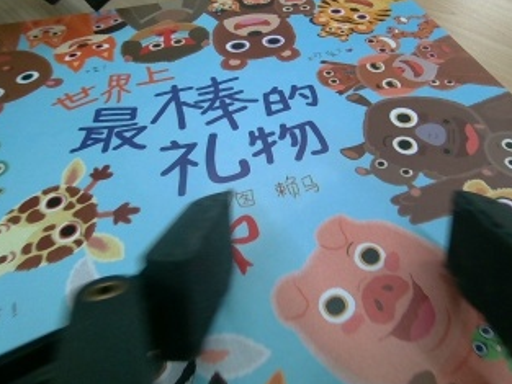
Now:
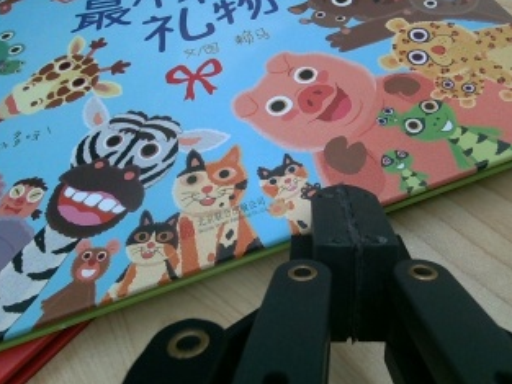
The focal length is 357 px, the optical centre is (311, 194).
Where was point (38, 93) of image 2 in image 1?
[11, 244]
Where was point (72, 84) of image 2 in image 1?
[60, 233]
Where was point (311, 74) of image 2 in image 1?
[377, 256]
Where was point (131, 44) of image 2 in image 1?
[143, 180]
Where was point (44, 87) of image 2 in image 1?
[21, 234]
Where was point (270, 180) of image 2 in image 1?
out of view
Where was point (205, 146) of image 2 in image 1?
[234, 367]
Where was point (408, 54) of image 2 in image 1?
hidden
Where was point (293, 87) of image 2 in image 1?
[355, 275]
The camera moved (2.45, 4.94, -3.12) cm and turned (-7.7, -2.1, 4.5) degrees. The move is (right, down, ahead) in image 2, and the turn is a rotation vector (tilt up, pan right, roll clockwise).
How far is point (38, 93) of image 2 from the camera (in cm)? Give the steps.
Match in image 1: (11, 244)
Lens distortion: small
Corrected for the turn = (11, 244) rotated by (7.7, 2.1, -4.5) degrees = (39, 217)
Disparity in y = 217 - 93 = 124 px
Pixels from centre = 217 - 194 = 23 px
Depth = (focal length * move down - pixels from centre * move ahead) / disparity = (357 * 4.94 - 23 * (-3.12)) / 124 = (1763.58 - (-71.76)) / 124 = 1835.34 / 124 = 14.8 cm
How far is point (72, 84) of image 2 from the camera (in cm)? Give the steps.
Match in image 1: (60, 233)
Lens distortion: small
Corrected for the turn = (60, 233) rotated by (7.7, 2.1, -4.5) degrees = (83, 203)
Disparity in y = 203 - 84 = 119 px
Pixels from centre = 203 - 194 = 9 px
Depth = (focal length * move down - pixels from centre * move ahead) / disparity = (357 * 4.94 - 9 * (-3.12)) / 119 = (1763.58 - (-28.08)) / 119 = 1791.66 / 119 = 15.1 cm
